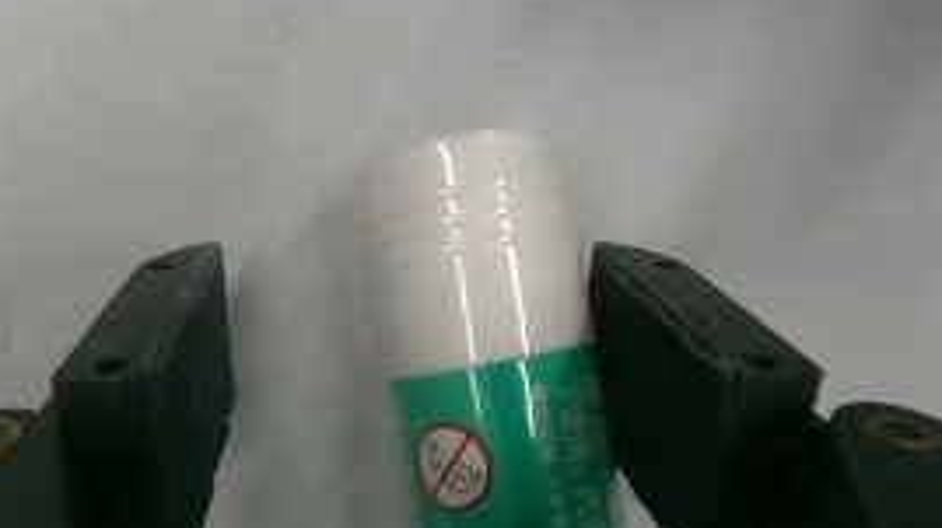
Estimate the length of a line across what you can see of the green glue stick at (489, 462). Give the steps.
Real span ≈ 2.3 cm
Endpoints: (411, 475), (608, 443)
Span in the image = √((608 − 411)² + (475 − 443)²) = 200 px
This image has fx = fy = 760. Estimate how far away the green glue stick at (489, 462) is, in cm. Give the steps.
Distance from the camera = focal length × real span / span in the image = 760 × 2.3 / 200 = 8.7 cm
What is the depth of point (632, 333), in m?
0.083
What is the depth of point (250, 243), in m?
0.107
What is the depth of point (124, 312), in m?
0.080
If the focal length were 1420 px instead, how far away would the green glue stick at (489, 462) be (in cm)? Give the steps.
Distance from the camera = focal length × real span / span in the image = 1420 × 2.3 / 200 = 16.3 cm
